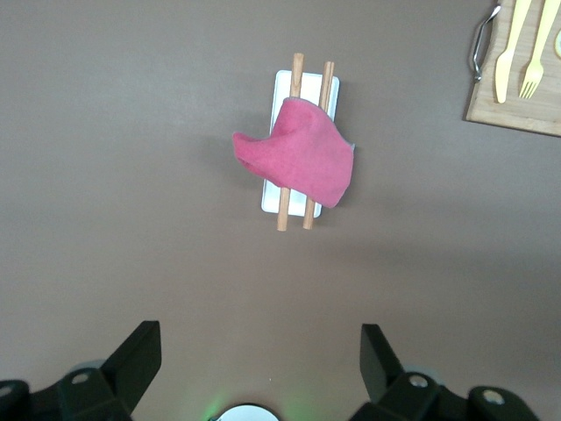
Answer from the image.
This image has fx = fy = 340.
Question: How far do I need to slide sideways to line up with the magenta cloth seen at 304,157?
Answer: 3.9 cm to the right to line up with the magenta cloth seen at 304,157.

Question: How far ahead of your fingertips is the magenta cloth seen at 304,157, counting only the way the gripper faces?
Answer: Close to 30.8 cm.

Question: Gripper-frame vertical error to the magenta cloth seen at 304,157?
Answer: The TCP, moving up or down in the end effector's frame to center on the magenta cloth seen at 304,157, needs to go 11.3 cm up.

